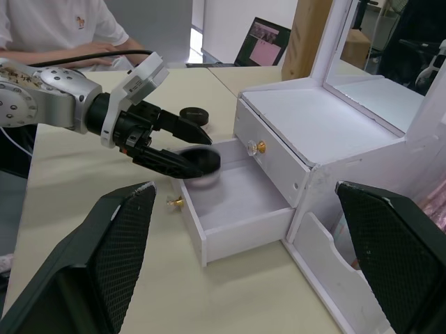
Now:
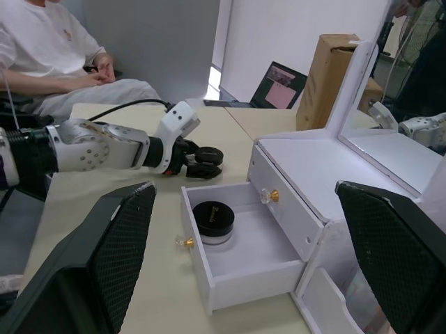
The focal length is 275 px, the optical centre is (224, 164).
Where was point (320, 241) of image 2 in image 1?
[307, 186]
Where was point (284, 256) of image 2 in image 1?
[274, 206]
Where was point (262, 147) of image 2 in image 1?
[246, 100]
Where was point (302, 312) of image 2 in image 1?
[293, 255]
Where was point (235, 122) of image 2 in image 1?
[219, 82]
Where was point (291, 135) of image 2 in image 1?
[275, 86]
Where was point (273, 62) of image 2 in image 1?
[256, 18]
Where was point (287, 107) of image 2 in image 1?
[272, 64]
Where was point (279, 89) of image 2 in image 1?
[264, 46]
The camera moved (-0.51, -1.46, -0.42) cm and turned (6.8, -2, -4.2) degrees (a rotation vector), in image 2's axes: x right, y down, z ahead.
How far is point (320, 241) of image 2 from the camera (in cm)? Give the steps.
Same point in image 1: (307, 186)
Lens distortion: small
Without the rotation = (307, 186) rotated by (-6.8, 2, 4.2) degrees = (316, 226)
Parallax in y = 226 − 241 = -15 px
Pixels from centre = 226 − 164 = 62 px
Depth = (focal length × move down − pixels from centre × move ahead) / parallax = (275 × (-1.46) − 62 × (-0.42)) / (-15) = (-401.5 − (-26.04)) / (-15) = -375.46 / (-15) = 25.0 cm
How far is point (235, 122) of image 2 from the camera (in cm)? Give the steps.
Same point in image 1: (219, 82)
Lens distortion: small
Without the rotation = (219, 82) rotated by (-6.8, 2, 4.2) degrees = (233, 117)
Parallax in y = 117 − 122 = -5 px, too small to triangulate
Estimated depth ≈ 70.1 cm
